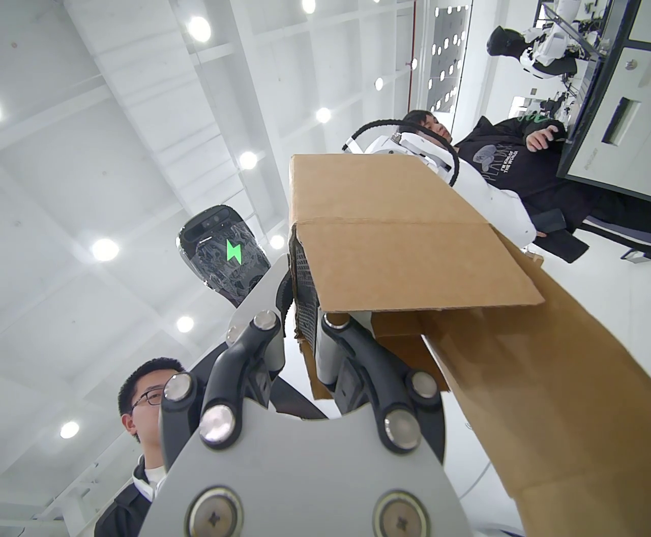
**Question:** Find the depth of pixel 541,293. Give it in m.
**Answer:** 0.07 meters.

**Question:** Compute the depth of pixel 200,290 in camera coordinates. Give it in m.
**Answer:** 3.72 meters.

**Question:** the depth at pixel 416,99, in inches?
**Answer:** 231 inches.

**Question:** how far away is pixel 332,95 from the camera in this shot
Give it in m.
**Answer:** 4.36 meters.

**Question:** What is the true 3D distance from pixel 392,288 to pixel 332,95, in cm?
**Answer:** 532 centimeters.

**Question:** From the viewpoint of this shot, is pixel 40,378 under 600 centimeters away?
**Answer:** Yes.

